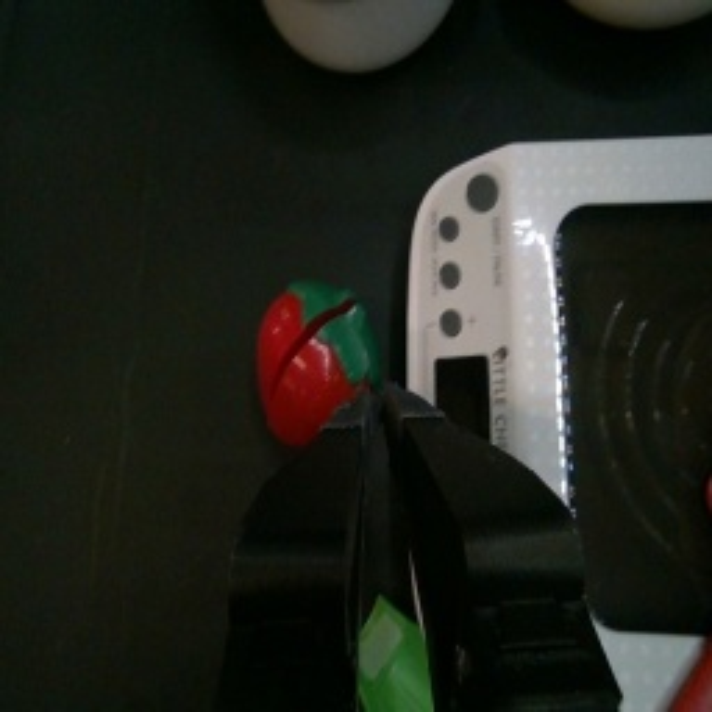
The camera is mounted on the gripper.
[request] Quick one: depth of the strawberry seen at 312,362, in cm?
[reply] 16.2
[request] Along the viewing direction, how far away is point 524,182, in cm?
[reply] 17.0
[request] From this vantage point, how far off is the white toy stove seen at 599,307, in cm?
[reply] 16.2
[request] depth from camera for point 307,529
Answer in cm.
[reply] 7.5
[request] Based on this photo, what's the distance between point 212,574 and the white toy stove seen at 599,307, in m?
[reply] 0.172
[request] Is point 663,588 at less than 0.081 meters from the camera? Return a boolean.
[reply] False
